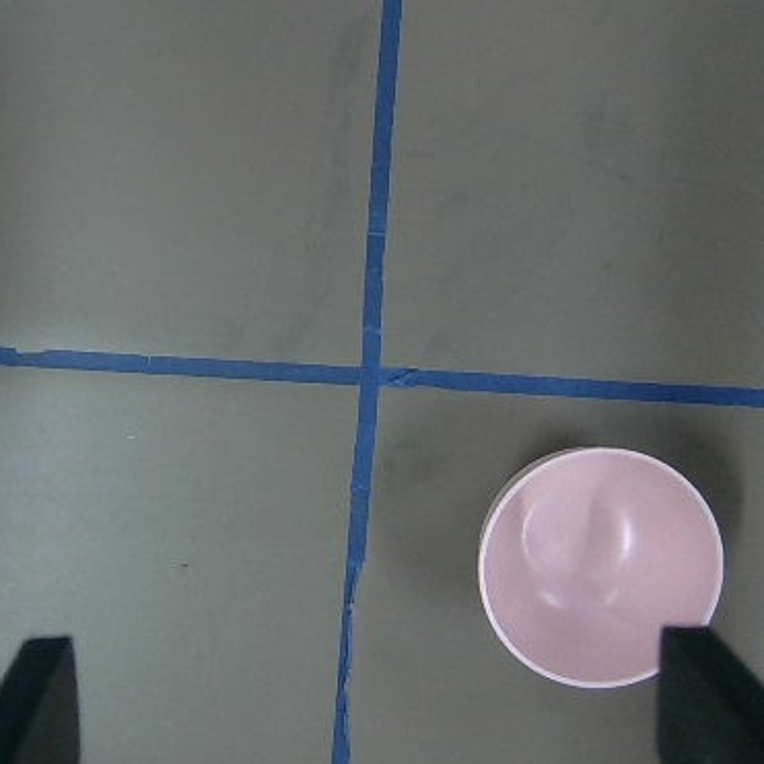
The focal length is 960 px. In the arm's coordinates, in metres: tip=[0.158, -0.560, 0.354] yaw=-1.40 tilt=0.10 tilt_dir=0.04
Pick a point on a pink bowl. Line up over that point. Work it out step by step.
Pink bowl: at (600, 544)
Spot straight below the gripper: (311, 415)
Offset right in the picture ~ 0.155 m
Offset up in the picture ~ -0.073 m
Picture right, in the arm's axes = (cos(yaw), sin(yaw)) = (cos(-1.40), sin(-1.40)) = (0.170, -0.985)
Picture up, in the arm's axes = (-sin(yaw), cos(yaw)) = (0.985, 0.170)
Move = offset right * picture right + offset up * picture up = 0.155 * (0.170, -0.985) + (-0.073) * (0.985, 0.170) = (-0.046, -0.165) m
New position = tip + move = (0.158, -0.560) + (-0.046, -0.165) = (0.112, -0.725) m
Length of the move = sqrt((-0.046)**2 + (-0.165)**2) = 0.171 m
Lined up before the move (within 0.02 m)? 0.171 >= 0.02, so no
